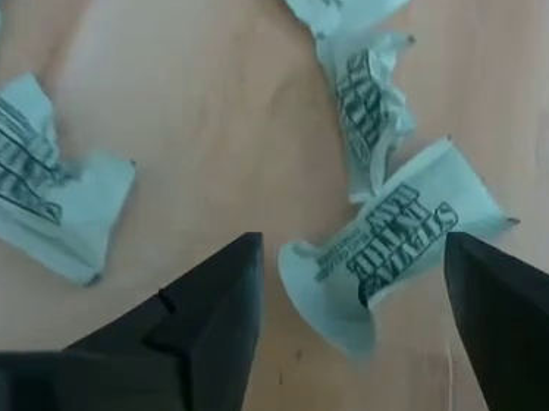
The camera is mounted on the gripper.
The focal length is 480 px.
how far should the hand go to the side and up or down to be in front of the packet near x=44, y=200
A. 0.07m left; 0.01m up
B. 0.07m right; 0.01m up
A
